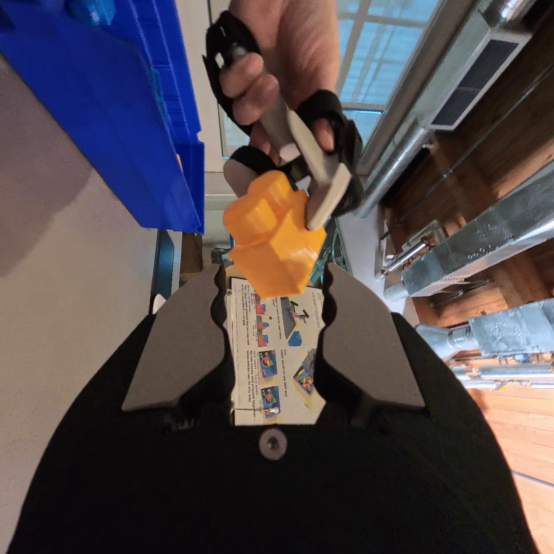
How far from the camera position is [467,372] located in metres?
2.07

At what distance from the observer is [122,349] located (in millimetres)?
76

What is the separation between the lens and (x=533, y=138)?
2.06 m

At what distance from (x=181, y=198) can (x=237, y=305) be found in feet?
0.72

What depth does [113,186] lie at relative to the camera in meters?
0.31

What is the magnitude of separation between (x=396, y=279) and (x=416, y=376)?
3.53 metres

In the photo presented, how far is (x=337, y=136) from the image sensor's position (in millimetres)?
164

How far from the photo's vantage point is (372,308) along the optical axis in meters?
0.09

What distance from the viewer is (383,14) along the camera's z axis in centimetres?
216.9

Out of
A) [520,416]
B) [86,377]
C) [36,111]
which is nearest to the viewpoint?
[36,111]

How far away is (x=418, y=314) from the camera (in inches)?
122.27

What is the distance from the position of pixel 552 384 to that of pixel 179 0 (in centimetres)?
395.8

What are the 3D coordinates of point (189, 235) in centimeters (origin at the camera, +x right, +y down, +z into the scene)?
(-131.7, -62.2, 355.8)

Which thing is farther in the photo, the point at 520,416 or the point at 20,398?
the point at 520,416

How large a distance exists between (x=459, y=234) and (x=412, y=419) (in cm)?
250.0

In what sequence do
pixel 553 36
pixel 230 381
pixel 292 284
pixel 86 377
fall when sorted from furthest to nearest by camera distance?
pixel 553 36, pixel 86 377, pixel 292 284, pixel 230 381

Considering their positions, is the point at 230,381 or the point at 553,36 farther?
the point at 553,36

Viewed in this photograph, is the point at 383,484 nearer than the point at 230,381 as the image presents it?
Yes

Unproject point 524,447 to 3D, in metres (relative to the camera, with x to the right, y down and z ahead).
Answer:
(2.336, 1.609, 2.222)

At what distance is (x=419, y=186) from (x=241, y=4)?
3924 millimetres

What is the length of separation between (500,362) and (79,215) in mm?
3223

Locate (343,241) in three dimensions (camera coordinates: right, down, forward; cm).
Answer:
(96.3, -51.4, 342.6)

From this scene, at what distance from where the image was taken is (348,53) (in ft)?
7.90
